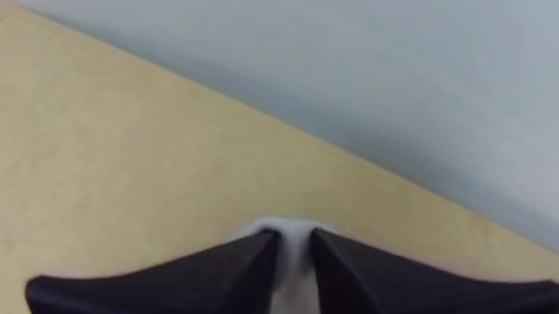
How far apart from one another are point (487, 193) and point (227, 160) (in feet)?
1.045

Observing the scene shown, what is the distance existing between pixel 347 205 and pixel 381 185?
48 mm

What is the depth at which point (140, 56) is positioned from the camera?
30.3cm

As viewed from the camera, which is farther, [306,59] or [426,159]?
[426,159]

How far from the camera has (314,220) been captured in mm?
274

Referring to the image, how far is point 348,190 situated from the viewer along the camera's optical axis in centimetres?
30.0

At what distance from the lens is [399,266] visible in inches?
2.55

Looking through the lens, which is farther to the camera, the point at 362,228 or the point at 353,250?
the point at 362,228

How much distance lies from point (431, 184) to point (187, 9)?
321mm

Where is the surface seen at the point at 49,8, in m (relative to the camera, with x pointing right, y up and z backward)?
(-0.234, 0.147, -0.264)

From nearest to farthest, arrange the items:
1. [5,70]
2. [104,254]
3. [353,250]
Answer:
1. [353,250]
2. [104,254]
3. [5,70]

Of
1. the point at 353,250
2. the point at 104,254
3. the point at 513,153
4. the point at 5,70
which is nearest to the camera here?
the point at 353,250

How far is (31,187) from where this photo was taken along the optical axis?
0.203 metres

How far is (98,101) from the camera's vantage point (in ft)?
0.831

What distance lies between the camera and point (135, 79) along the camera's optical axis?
0.902 ft

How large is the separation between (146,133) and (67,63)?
10.6cm

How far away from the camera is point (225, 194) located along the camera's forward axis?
258mm

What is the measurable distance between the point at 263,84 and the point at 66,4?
215 millimetres

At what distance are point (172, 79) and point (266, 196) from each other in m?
0.132

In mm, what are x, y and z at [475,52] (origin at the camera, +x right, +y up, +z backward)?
(156, 83, -234)

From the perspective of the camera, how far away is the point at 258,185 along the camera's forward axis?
0.890 ft

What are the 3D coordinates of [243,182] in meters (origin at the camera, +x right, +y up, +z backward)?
(-0.028, -0.020, -0.268)

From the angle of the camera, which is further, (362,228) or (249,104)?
(249,104)
